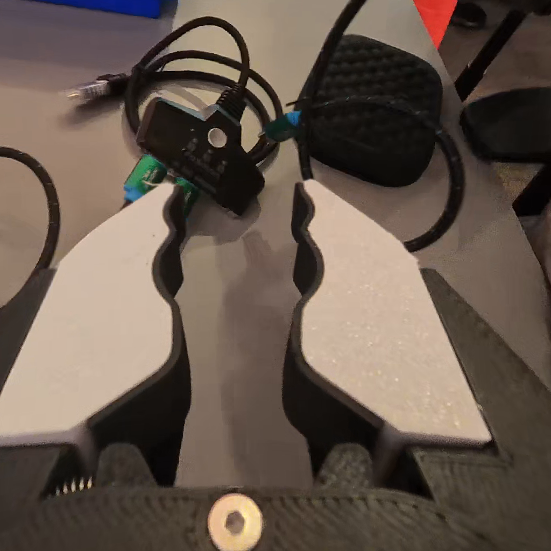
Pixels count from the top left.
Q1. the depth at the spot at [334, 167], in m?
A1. The z-distance from the camera to the spot at [334, 167] is 0.360 m.

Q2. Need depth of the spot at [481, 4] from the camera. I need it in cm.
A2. From the viewpoint of this photo, the spot at [481, 4] is 206.3 cm away.

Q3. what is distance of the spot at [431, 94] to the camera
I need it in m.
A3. The spot at [431, 94] lies at roughly 0.406 m from the camera.

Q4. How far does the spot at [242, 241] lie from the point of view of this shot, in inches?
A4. In this image, the depth of the spot at [242, 241] is roughly 12.2 in.

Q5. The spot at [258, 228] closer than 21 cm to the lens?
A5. no

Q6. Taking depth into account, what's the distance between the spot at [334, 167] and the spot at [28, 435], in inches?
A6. Measured in 3D, the distance from the spot at [334, 167] to the spot at [28, 435] is 13.0 in.

